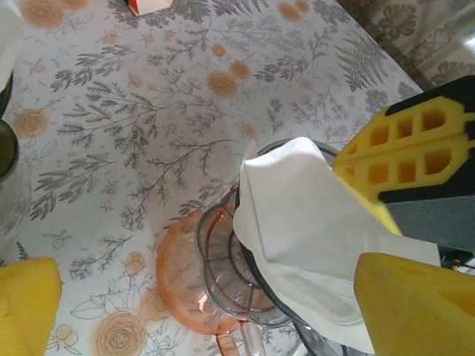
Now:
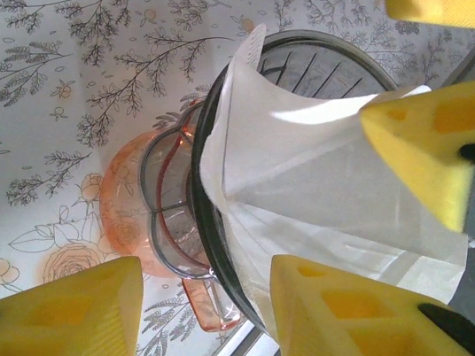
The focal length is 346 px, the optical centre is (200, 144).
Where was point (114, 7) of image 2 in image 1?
[146, 125]
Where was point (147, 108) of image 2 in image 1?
[173, 198]
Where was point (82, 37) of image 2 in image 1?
[123, 148]
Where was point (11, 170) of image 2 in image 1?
[72, 251]
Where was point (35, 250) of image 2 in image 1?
[90, 317]
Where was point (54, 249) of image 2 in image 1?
[105, 316]
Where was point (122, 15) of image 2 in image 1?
[152, 130]
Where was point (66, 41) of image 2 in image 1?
[111, 152]
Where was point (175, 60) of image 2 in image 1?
[192, 160]
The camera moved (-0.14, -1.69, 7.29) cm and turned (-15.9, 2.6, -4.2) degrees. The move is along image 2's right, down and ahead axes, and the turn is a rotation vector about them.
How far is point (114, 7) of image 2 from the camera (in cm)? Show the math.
In image 1: (146, 125)
Lens distortion: small
Corrected for the turn = (146, 125) rotated by (15.9, -2.6, 4.2) degrees = (131, 19)
Shift in x = 131 − 114 = 17 px
Pixels from centre = 131 − 200 = -69 px
Depth = (focal length × move right − pixels from centre × move ahead) ÷ shift = (346 × (-0.14) − (-69) × 7.29) ÷ 17 = (-48.44 − (-503.01)) ÷ 17 = 454.57 ÷ 17 = 26.7 cm
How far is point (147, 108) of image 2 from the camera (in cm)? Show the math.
In image 1: (173, 198)
Lens distortion: small
Corrected for the turn = (173, 198) rotated by (15.9, -2.6, 4.2) degrees = (157, 99)
Shift in x = 157 − 147 = 10 px
Pixels from centre = 157 − 200 = -43 px
Depth = (focal length × move right − pixels from centre × move ahead) ÷ shift = (346 × (-0.14) − (-43) × 7.29) ÷ 10 = (-48.44 − (-313.47)) ÷ 10 = 265.03 ÷ 10 = 26.5 cm
